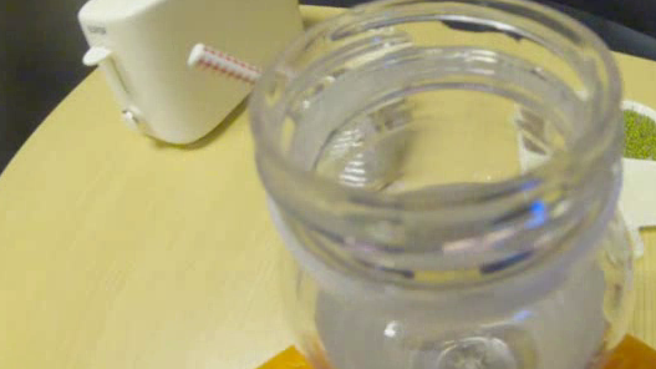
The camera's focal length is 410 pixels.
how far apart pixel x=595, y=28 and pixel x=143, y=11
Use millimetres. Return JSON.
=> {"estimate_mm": 601}
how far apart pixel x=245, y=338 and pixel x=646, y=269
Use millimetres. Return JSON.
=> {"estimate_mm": 290}
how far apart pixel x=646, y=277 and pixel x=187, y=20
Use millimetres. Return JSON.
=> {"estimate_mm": 437}
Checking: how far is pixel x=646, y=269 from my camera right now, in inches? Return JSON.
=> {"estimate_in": 8.5}
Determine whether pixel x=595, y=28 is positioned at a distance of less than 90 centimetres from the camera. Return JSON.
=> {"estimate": true}
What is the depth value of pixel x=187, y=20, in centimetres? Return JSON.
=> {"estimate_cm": 32.5}
